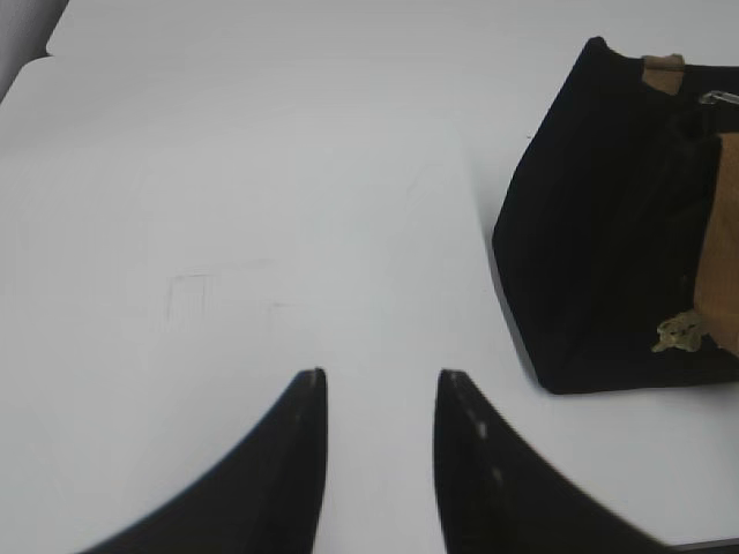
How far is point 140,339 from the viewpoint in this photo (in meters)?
0.418

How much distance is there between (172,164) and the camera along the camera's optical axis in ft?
1.782

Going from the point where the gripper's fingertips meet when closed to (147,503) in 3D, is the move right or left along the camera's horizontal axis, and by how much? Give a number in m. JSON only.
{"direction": "left", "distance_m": 0.138}

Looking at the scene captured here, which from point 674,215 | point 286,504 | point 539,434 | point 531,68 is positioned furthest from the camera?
point 531,68

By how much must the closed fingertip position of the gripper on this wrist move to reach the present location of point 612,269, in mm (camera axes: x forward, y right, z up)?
(200, 132, 28)

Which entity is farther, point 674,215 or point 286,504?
point 674,215

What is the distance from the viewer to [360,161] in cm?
55.4

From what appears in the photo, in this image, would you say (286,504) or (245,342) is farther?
(245,342)

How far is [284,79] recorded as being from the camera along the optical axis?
64.5 centimetres

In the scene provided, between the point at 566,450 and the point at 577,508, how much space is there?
0.324m

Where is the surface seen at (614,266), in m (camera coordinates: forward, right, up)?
(0.318, 0.135, -0.003)

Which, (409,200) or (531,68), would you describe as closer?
(409,200)

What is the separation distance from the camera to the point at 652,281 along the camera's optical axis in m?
0.315

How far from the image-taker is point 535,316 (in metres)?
0.390

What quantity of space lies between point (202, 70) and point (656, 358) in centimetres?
55.1

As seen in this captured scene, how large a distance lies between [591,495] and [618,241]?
0.158 metres

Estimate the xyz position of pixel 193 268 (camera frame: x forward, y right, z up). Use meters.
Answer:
(0.462, -0.146, -0.006)

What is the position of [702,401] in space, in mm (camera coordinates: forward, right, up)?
(392, 226, -96)

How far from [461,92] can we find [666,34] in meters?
0.292

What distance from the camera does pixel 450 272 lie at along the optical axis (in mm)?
464

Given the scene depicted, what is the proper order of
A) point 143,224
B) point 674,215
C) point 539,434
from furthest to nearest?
1. point 143,224
2. point 539,434
3. point 674,215

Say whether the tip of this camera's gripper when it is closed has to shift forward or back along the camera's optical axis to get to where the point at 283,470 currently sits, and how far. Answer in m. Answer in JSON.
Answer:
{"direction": "back", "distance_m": 0.041}

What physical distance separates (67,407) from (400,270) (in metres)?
0.257

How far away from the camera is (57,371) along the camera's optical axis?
0.398 metres

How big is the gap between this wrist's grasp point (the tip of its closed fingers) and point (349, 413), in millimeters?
273

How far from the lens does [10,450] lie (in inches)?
14.18
